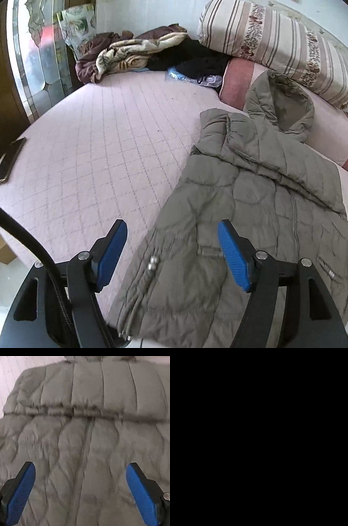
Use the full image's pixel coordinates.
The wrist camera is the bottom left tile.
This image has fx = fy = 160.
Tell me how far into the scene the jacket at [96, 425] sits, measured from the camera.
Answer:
Seen from the camera, the jacket at [96, 425] lies at a depth of 327 millimetres.
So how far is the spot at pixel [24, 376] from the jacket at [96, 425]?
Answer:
As the crow flies, the spot at pixel [24, 376] to the jacket at [96, 425] is 240 millimetres.
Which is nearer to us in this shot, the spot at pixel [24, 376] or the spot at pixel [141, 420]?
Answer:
Of the spot at pixel [24, 376] and the spot at pixel [141, 420], the shallower in depth is the spot at pixel [141, 420].
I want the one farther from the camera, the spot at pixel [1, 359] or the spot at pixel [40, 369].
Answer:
Of the pair the spot at pixel [1, 359] and the spot at pixel [40, 369], the one farther out is the spot at pixel [1, 359].
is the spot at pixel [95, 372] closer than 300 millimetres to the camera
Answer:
no
